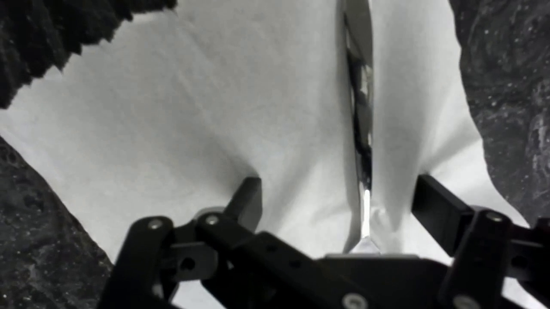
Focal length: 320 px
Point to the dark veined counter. (507, 86)
